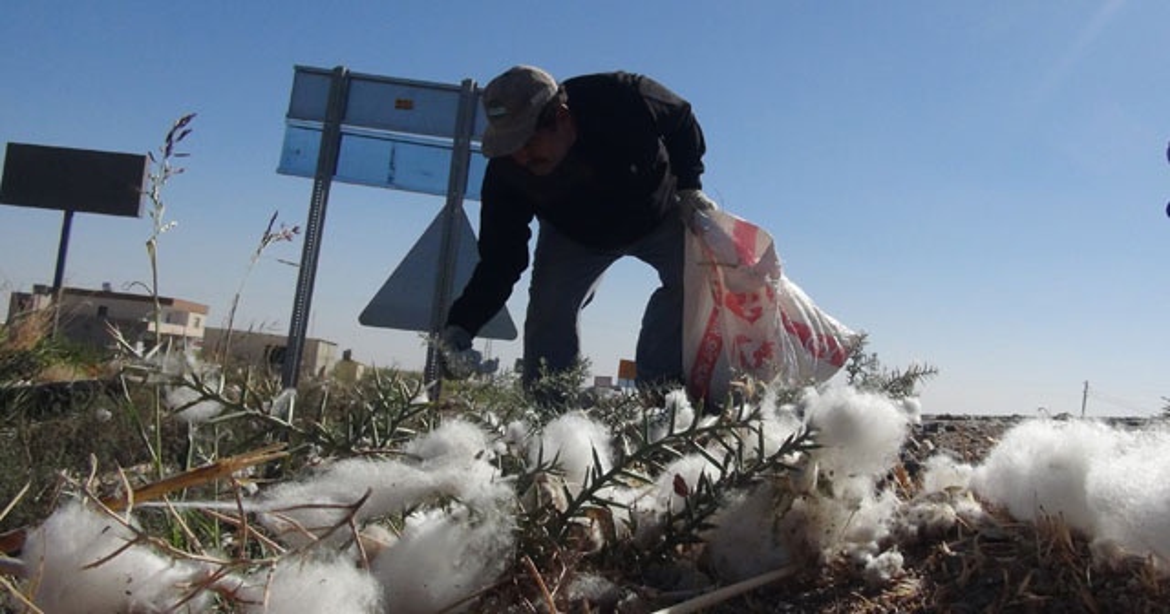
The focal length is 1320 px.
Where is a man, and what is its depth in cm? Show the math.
Pixel: (580, 209)
Edges: (551, 370), (609, 74)
Span in pixels = sqrt((609 - 551)^2 + (370 - 74)^2) = 302 px
Real span ≈ 97.0 cm
Depth = focal length * real span / span in pixels = 1320 * 97.0 / 302 = 424.0 cm
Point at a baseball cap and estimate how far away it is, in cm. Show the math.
Pixel: (514, 108)
Edges: (489, 156), (534, 66)
Span in pixels = sqrt((534 - 489)^2 + (156 - 66)^2) = 101 px
Real span ≈ 30.4 cm
Depth = focal length * real span / span in pixels = 1320 * 30.4 / 101 = 397.3 cm
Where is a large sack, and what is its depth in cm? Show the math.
Pixel: (750, 313)
Edges: (690, 232), (801, 384)
Span in pixels = sqrt((801 - 690)^2 + (384 - 232)^2) = 188 px
Real span ≈ 56.0 cm
Depth = focal length * real span / span in pixels = 1320 * 56.0 / 188 = 393.2 cm
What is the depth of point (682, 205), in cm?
432.6
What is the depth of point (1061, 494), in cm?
210.3
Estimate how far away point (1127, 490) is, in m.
2.028
